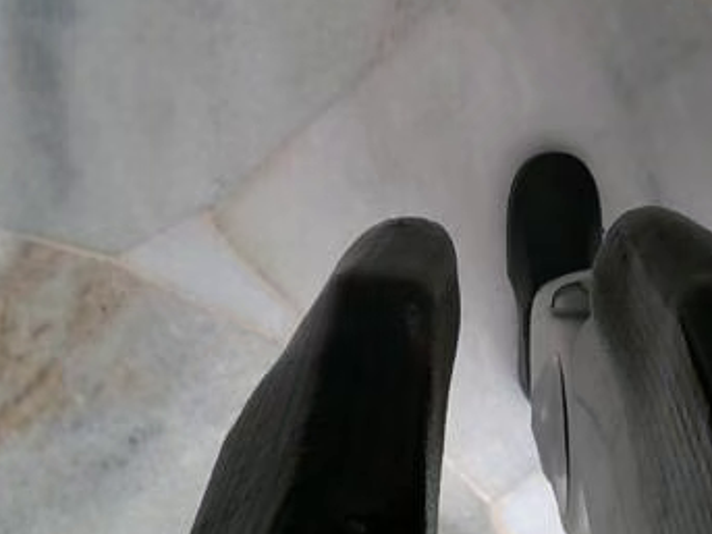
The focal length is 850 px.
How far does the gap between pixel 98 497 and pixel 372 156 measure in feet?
1.197

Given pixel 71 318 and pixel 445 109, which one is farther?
pixel 71 318

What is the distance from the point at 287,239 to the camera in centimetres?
69.2

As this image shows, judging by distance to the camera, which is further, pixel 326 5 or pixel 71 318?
pixel 71 318

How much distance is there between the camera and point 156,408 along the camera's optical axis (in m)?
0.731

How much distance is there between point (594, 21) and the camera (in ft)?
2.066

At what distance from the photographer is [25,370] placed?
2.445ft

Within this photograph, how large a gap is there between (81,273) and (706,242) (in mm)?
690

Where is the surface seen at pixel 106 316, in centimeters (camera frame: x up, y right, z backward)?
(-3.9, -20.0, -72.7)

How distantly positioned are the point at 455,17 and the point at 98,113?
0.297 meters

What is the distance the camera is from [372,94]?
2.180ft

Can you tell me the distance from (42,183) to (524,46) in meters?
0.405

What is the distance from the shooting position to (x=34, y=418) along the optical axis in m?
0.750

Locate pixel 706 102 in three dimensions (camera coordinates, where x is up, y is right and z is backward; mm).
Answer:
(128, 274, -626)

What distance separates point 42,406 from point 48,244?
0.135 m

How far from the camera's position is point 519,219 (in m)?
0.641

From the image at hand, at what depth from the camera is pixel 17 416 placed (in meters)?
0.753

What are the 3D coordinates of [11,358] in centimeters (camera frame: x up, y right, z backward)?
(-7.3, -28.0, -74.6)

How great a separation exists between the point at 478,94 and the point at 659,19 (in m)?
0.153

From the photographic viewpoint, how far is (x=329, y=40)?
66.4cm
